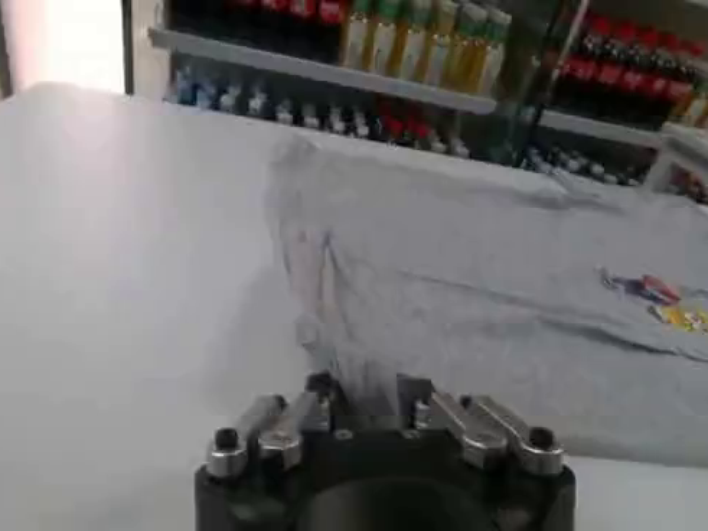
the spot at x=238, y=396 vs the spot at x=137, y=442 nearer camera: The spot at x=137, y=442
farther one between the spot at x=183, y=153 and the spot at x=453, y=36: The spot at x=453, y=36
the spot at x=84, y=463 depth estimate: 6.3 inches
